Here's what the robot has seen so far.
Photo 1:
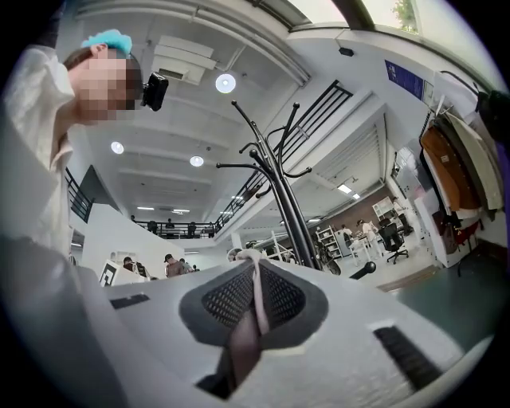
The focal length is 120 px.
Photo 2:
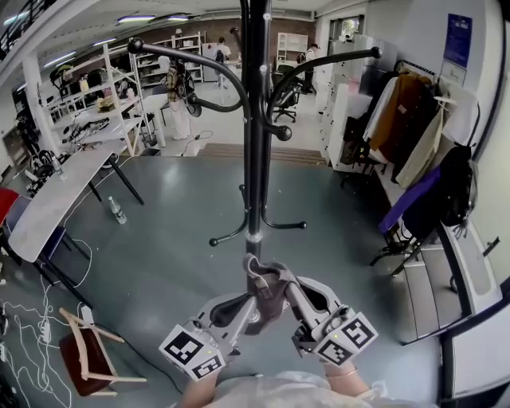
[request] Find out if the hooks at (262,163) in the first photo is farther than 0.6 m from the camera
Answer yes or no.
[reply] No
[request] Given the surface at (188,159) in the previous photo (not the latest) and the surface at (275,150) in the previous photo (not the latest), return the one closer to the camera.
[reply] The surface at (275,150) in the previous photo (not the latest) is the nearer one.
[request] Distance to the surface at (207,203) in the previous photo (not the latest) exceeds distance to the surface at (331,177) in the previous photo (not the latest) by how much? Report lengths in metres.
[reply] Estimated 5.30 m.
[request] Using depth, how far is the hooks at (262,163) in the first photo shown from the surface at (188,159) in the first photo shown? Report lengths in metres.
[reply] Somewhere around 6.37 m.
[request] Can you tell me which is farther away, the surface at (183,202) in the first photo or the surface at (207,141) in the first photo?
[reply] It would be the surface at (183,202) in the first photo.
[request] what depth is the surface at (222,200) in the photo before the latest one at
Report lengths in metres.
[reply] Its depth is about 7.47 m.
